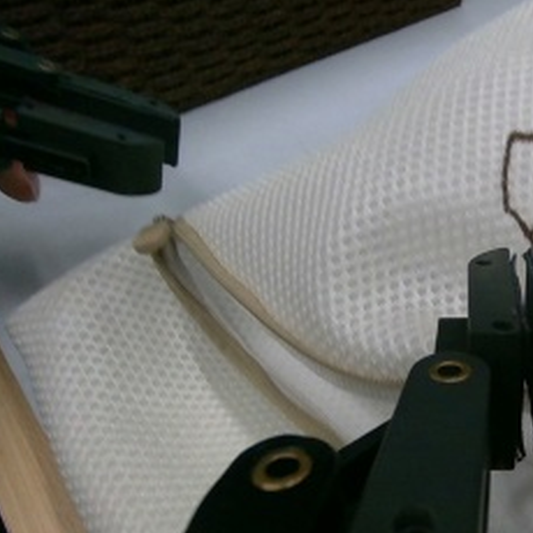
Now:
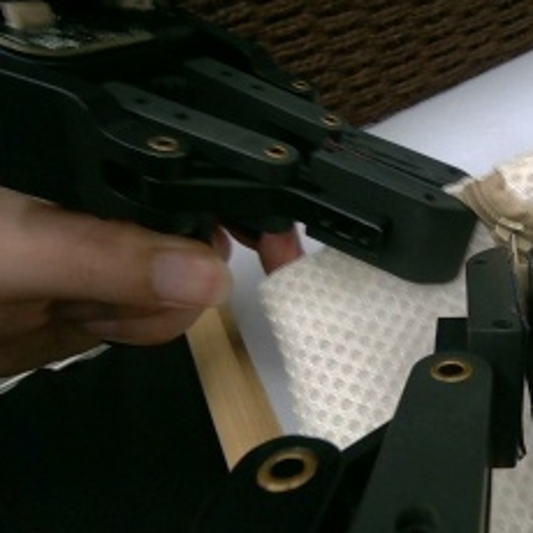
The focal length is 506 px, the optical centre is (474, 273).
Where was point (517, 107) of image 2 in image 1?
[278, 114]
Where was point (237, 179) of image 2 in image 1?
out of view
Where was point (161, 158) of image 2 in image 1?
out of view
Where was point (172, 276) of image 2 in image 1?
out of view
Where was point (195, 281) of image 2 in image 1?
out of view
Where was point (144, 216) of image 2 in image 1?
out of view
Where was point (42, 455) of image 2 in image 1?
out of view
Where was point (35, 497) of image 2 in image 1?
out of view
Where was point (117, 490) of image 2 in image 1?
out of view
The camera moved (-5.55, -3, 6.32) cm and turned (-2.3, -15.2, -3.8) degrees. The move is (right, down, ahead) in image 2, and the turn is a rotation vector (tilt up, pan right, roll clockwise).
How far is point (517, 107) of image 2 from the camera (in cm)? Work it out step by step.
In image 1: (278, 114)
Lens distortion: small
Without the rotation = (278, 114) rotated by (2.3, 15.2, 3.8) degrees = (430, 94)
Parallax in x = 430 - 517 = -87 px
Pixels from centre = 430 - 474 = -44 px
Depth = (focal length × move right - pixels from centre × move ahead) / parallax = (506 × (-5.55) - (-44) × 6.32) / (-87) = (-2808.3 - (-278.08)) / (-87) = -2530.22 / (-87) = 29.1 cm
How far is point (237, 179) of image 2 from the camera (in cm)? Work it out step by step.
In image 1: out of view, so can't triangulate
Depth ≈ 13.6 cm
